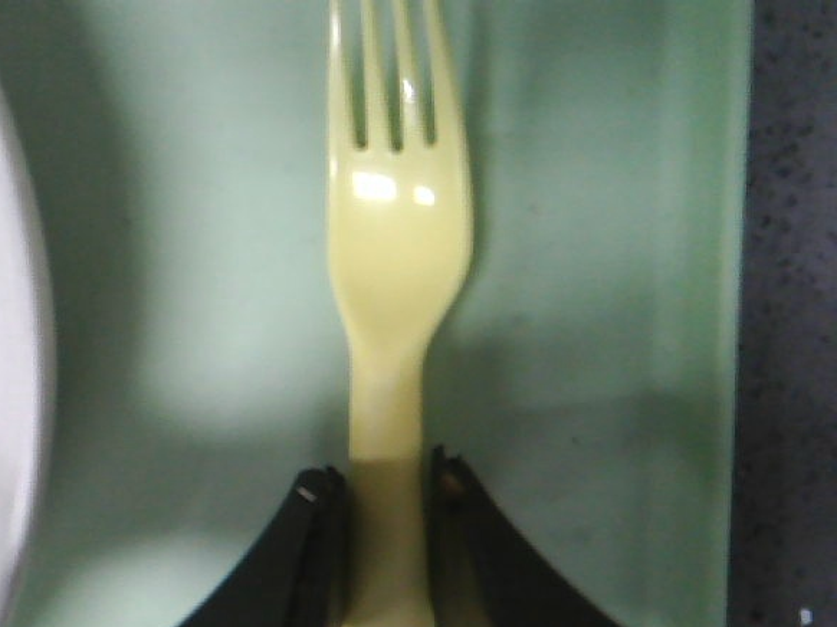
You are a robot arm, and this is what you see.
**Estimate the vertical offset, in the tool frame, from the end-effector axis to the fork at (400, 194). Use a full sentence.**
The up/down offset of the fork at (400, 194) from the tool axis, in gripper coordinates, is 5.1 cm up.

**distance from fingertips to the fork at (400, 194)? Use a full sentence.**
From the fingertips, the distance to the fork at (400, 194) comes to 5.4 cm.

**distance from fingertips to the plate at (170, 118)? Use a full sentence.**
From the fingertips, the distance to the plate at (170, 118) comes to 7.9 cm.

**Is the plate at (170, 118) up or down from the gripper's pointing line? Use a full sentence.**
For pointing at the plate at (170, 118), the required vertical shift in the tool frame is up.

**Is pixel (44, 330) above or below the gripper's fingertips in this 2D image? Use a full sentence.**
Pixel (44, 330) appears above the gripper's fingertips in the 2D image.

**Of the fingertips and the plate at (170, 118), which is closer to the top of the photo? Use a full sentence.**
The plate at (170, 118) is nearer the top of the photo than the fingertips.

